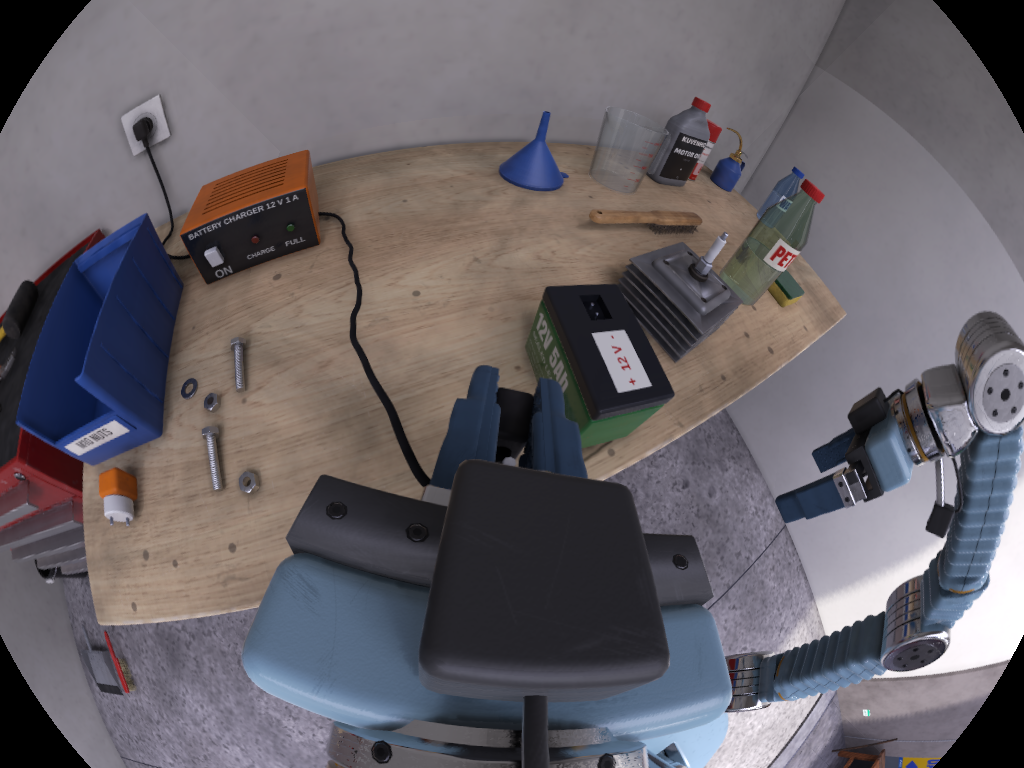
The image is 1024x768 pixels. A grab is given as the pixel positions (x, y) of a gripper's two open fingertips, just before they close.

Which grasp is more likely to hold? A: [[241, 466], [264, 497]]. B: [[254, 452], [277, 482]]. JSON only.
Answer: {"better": "A", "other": "misses"}

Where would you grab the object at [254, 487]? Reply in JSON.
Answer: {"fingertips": [[243, 505], [259, 463]]}

